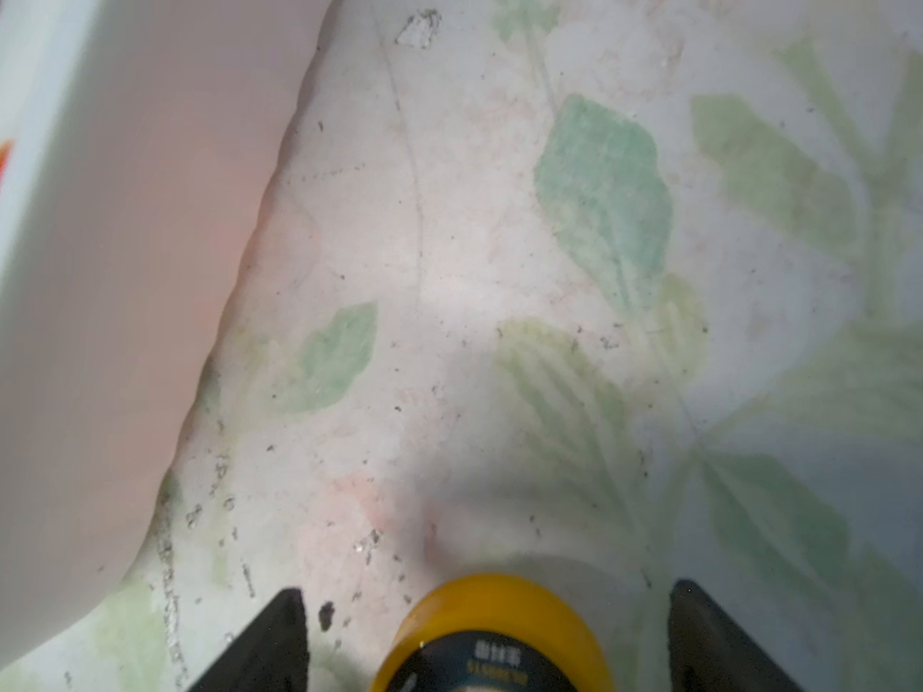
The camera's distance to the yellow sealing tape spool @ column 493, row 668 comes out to 90mm.
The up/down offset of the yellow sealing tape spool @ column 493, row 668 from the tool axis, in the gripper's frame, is 5mm down.
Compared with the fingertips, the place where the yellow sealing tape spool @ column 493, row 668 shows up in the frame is lower.
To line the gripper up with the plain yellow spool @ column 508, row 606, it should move 6mm right and 4mm down.
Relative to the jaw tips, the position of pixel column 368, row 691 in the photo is lower.
